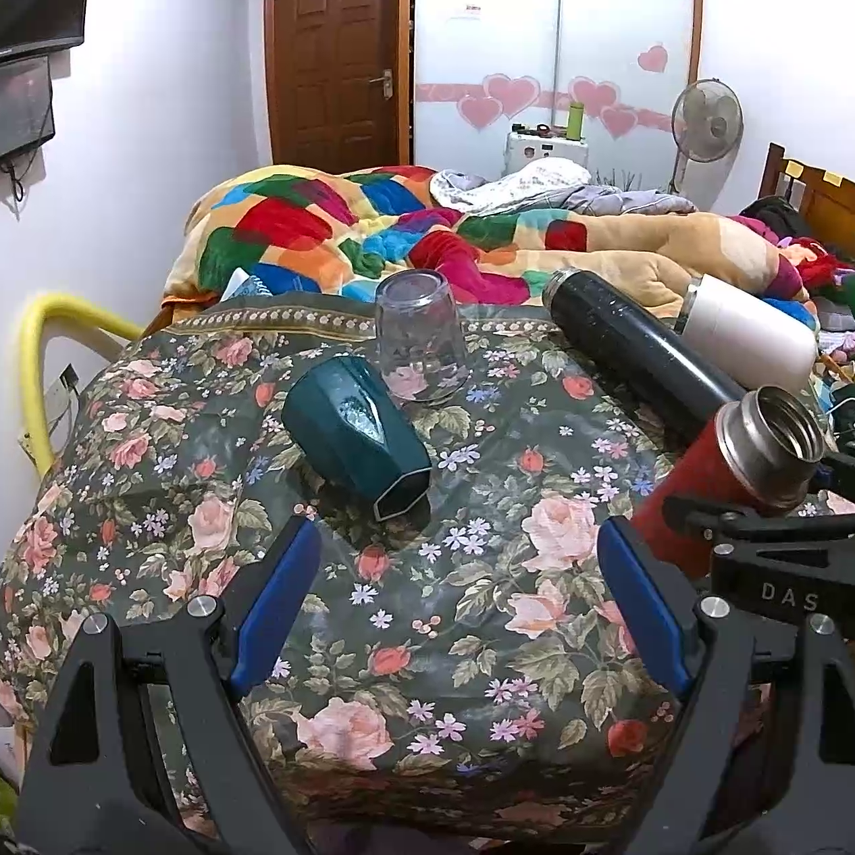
Should the camera pan left to bring the red cup seen at (727, 477) to the centre of the shot?
a. no
b. yes
Answer: a
Would the red cup seen at (727, 477) need a longer hook than the teal faceted cup seen at (357, 437) to pull it in to the camera?
a. yes
b. no
Answer: b
If the image were flipped horizontally, which would be further left, the red cup seen at (727, 477) or the teal faceted cup seen at (357, 437)?
a. the teal faceted cup
b. the red cup
Answer: b
When painting this scene from back to front, would the red cup seen at (727, 477) be painted after the teal faceted cup seen at (357, 437)?
a. no
b. yes
Answer: b
